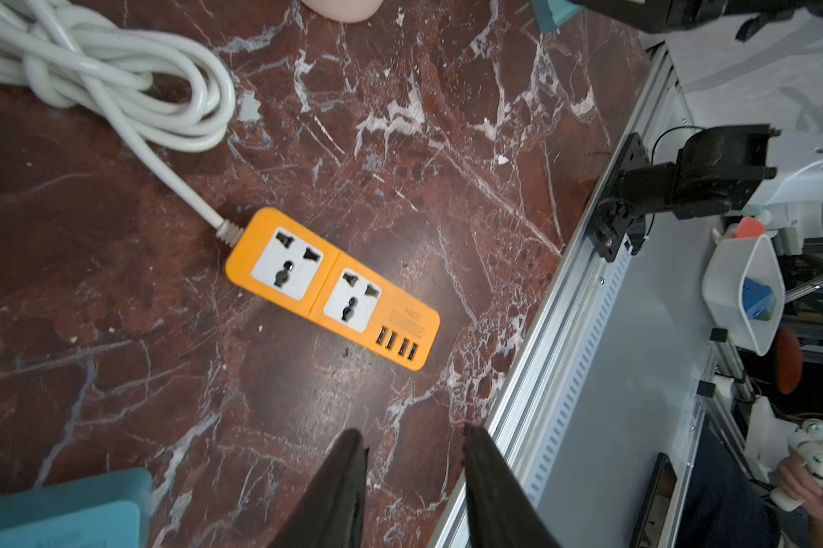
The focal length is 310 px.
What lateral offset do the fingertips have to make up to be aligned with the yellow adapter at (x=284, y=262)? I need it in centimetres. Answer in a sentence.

The TCP must translate sideways to align with the yellow adapter at (x=284, y=262), by 8.3 centimetres left.

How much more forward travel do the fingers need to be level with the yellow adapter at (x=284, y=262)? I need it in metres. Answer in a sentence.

Only counting the approach direction, the yellow adapter at (x=284, y=262) is forward of the fingertip plane by 0.116 metres.

